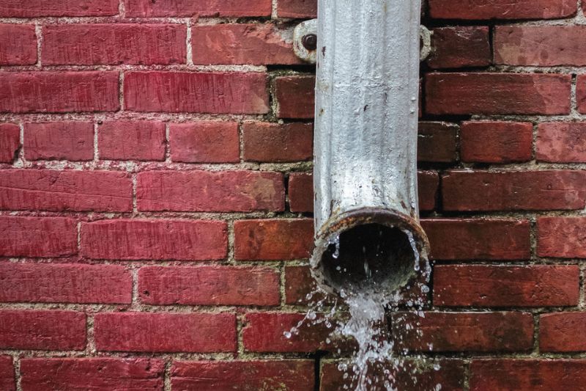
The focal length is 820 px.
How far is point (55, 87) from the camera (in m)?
1.13
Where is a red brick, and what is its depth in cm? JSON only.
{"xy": [497, 94], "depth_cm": 112.8}
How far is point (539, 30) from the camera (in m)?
1.12
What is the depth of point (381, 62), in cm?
95.1
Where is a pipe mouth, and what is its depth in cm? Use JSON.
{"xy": [370, 252], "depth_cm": 100.7}
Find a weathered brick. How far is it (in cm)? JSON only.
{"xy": [211, 191], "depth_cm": 113.6}
